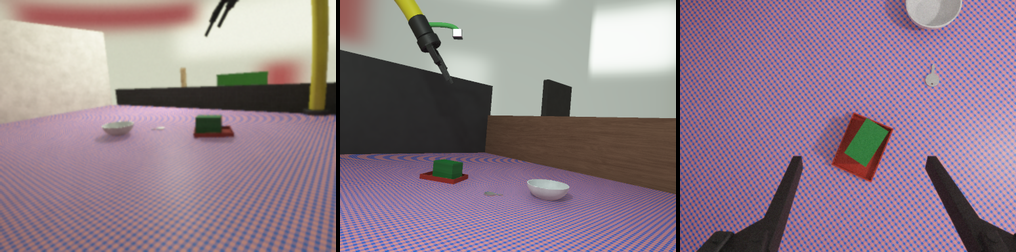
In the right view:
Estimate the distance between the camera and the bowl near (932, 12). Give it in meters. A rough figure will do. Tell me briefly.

Depth: 0.44 metres.

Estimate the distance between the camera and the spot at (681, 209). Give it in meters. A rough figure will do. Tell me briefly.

Close to 0.45 metres.

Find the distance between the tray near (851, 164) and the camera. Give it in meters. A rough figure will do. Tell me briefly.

The camera is 0.42 metres from the tray near (851, 164).

